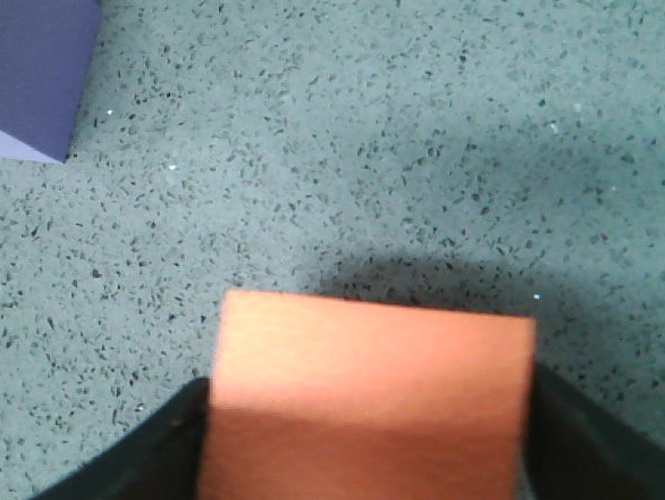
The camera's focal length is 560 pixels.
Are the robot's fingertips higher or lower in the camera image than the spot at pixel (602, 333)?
Lower.
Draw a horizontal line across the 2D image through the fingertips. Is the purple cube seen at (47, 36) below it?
No.
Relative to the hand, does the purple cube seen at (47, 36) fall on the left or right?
Left.
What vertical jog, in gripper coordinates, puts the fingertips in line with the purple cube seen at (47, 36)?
Up: 74 millimetres.
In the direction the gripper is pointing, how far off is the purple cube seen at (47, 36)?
92 millimetres.
